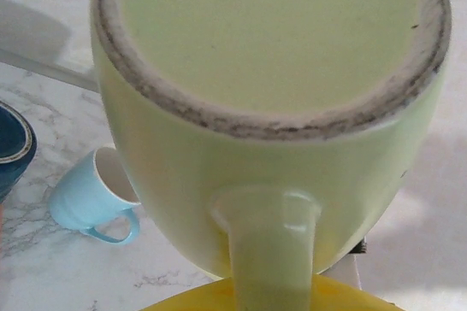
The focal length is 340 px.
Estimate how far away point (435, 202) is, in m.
0.576
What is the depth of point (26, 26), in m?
0.456
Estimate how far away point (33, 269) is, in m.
0.357
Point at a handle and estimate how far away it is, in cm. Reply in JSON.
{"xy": [133, 221], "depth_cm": 38.6}
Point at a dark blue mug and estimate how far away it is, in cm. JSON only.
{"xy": [18, 138], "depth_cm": 30.3}
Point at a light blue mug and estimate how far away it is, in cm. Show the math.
Position in the image: (94, 194)
Edge pixels: (75, 165), (111, 242)
Size in the image = sqrt((111 - 75)^2 + (242 - 165)^2) = 85 px
Actual size: about 10.0 cm
Depth = focal length * actual size / size in the image = 340 * 10.0 / 85 = 40.0 cm
